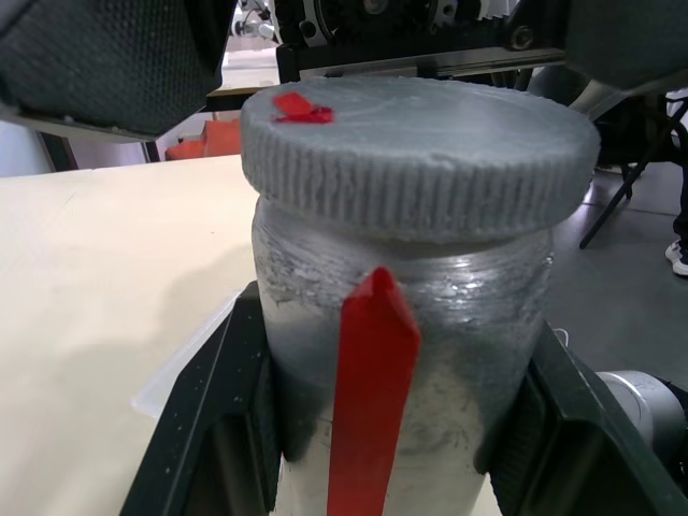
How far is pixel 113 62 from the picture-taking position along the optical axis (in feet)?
0.186

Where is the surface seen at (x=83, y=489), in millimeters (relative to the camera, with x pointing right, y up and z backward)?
(-134, -121, -217)

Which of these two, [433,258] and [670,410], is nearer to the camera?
[433,258]

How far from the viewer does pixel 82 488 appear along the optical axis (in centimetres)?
21.7

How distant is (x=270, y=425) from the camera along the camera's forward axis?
67 millimetres

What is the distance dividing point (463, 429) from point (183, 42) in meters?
0.073

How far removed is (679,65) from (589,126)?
1.4cm

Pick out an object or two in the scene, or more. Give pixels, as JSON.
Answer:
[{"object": "jar", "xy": [400, 354]}]

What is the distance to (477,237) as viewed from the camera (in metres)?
0.052

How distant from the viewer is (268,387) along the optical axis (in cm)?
6.6

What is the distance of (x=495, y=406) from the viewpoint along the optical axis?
62 mm

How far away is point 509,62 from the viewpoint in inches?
3.85

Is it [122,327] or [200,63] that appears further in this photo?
[122,327]

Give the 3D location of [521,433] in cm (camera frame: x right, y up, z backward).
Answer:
(2.8, -2.7, -6.5)

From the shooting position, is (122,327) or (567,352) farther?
(122,327)

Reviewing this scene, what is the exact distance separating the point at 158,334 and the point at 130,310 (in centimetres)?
4.6

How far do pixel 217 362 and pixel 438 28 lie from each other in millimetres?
87

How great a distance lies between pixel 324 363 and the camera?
59 millimetres
